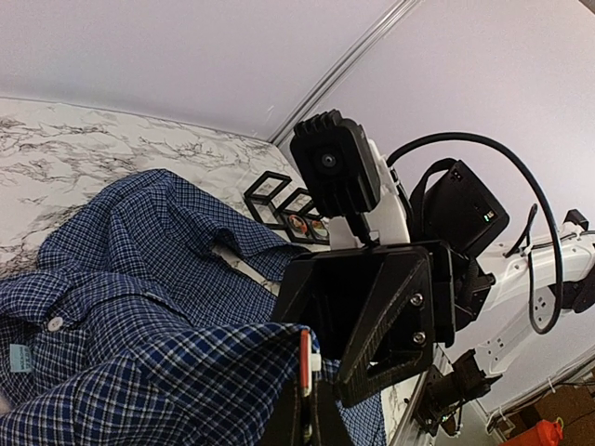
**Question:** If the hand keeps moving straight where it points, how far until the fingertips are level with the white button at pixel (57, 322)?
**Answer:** 0.068 m

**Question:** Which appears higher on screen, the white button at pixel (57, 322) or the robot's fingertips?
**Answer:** the white button at pixel (57, 322)

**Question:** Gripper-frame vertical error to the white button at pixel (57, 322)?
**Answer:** down by 0.049 m

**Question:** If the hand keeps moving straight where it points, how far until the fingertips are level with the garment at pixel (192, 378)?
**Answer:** 0.018 m

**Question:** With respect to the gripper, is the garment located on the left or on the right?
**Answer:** left

